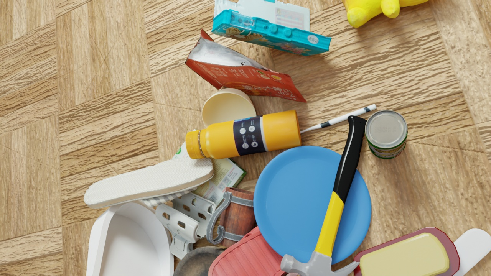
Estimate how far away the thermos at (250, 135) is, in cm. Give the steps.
Edges: (185, 146), (299, 127)
True span across the line of sight ≈ 23.9 cm
Span in pixels = √((299 - 185)² + (146 - 127)²) = 116 px
Focal length ≈ 350 px
Distance = focal length × true span / span in pixels = 350 × 23.9 / 116 = 72.1 cm
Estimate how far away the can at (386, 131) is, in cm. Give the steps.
Edges: (386, 110), (386, 159)
True span across the line of sight ≈ 8.7 cm
Span in pixels = 159 - 110 = 49 px
Distance = focal length × true span / span in pixels = 350 × 8.7 / 49 = 62.1 cm
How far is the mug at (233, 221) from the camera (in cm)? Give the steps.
Edges: (227, 187), (227, 247)
True span across the line of sight ≈ 12.2 cm
Span in pixels = 247 - 187 = 60 px
Distance = focal length × true span / span in pixels = 350 × 12.2 / 60 = 71.2 cm
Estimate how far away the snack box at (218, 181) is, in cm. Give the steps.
Edges: (181, 145), (236, 186)
True span across the line of sight ≈ 15.8 cm
Span in pixels = √((236 - 181)² + (186 - 145)²) = 69 px
Distance = focal length × true span / span in pixels = 350 × 15.8 / 69 = 80.1 cm
